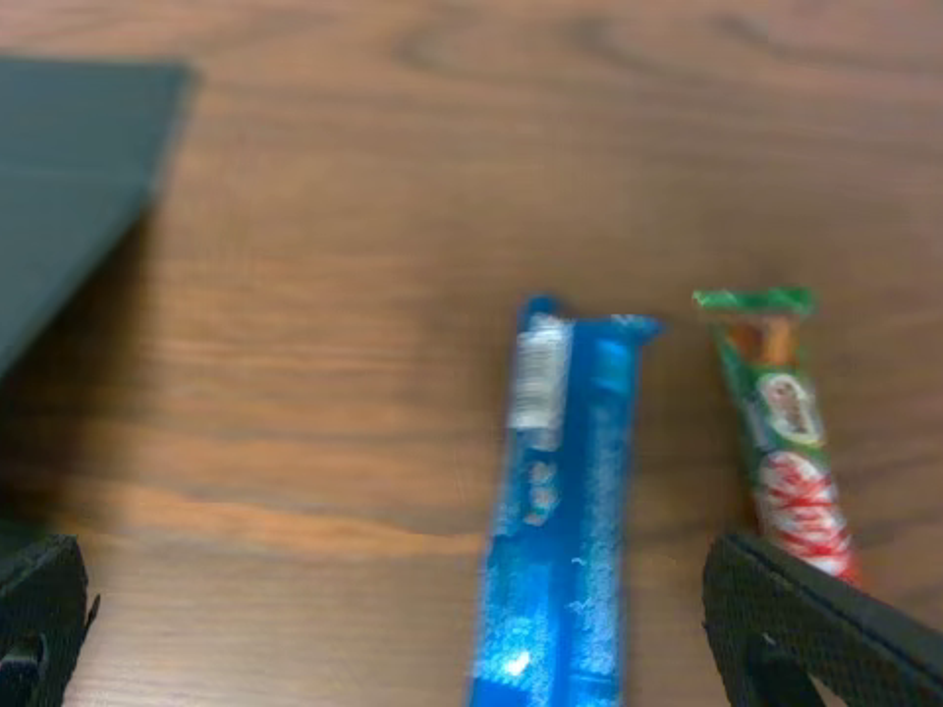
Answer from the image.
**I want to know the distance between the gripper fingertips and the blue chocolate bar located at (551, 615).**
14.2 cm.

